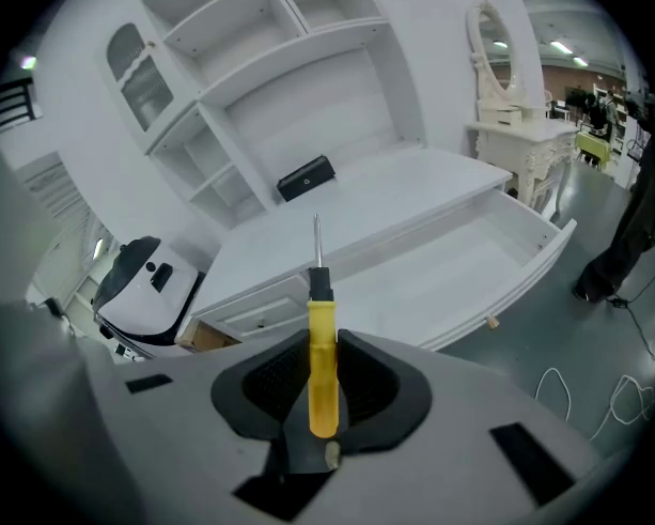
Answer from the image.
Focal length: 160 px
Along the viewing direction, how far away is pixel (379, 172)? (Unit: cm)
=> About 49.1 cm from the camera.
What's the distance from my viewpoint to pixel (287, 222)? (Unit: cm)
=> Estimated at 50.3 cm.
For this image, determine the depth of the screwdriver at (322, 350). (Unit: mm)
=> The screwdriver at (322, 350) sits about 102 mm away.
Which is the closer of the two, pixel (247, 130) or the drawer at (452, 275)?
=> Should be the drawer at (452, 275).
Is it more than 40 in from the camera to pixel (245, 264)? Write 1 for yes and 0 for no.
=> 0
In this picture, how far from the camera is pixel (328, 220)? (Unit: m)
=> The camera is 0.404 m from pixel (328, 220).
